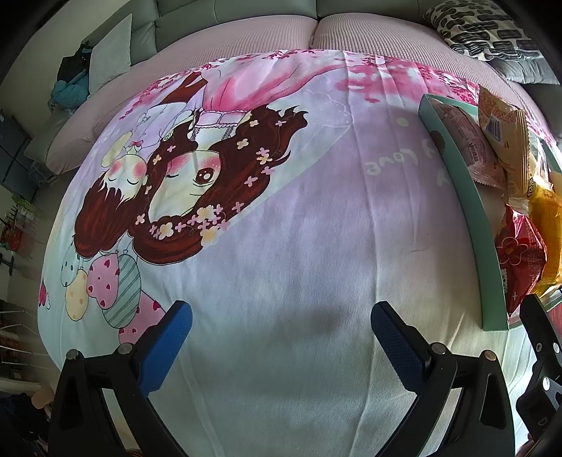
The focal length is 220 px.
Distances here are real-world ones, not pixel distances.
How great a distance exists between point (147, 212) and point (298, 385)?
0.204 m

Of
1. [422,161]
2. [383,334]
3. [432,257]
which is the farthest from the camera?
[422,161]

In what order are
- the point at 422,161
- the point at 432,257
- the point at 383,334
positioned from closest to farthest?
the point at 383,334 < the point at 432,257 < the point at 422,161

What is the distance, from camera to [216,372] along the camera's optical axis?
0.126m

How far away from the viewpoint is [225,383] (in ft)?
0.402

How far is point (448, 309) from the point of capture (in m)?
0.113

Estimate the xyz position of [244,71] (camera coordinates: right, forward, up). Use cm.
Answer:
(-5.3, 24.6, 25.5)

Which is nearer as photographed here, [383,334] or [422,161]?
[383,334]

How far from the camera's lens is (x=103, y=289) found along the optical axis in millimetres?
166

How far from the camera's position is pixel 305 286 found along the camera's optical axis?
139 millimetres

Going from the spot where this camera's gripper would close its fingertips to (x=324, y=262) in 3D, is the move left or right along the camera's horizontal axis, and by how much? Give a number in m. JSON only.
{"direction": "right", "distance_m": 0.030}

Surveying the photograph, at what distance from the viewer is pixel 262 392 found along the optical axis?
117 millimetres

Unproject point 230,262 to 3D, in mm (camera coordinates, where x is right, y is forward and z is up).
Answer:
(-36, 154, -15)

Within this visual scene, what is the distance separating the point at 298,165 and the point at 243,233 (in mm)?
73

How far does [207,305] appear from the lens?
0.474 ft

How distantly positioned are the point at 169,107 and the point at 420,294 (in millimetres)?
369

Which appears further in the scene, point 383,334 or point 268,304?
point 268,304

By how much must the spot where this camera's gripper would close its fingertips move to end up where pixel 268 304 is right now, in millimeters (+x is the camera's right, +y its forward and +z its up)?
(-7, 8, -7)

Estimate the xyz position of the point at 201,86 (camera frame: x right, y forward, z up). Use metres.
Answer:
(-0.119, 0.247, 0.233)

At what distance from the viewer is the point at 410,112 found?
17.6 cm

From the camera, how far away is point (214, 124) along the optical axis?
21.3cm

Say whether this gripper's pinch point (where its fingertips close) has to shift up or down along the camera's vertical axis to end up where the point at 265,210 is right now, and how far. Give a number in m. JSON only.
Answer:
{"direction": "up", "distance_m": 0.059}

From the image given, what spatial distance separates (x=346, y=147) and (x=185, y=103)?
23.1 centimetres

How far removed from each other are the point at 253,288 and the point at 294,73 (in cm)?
28.2

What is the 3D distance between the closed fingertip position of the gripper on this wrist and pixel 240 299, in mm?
31

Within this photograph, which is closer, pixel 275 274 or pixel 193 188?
pixel 275 274

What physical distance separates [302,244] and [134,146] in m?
0.264
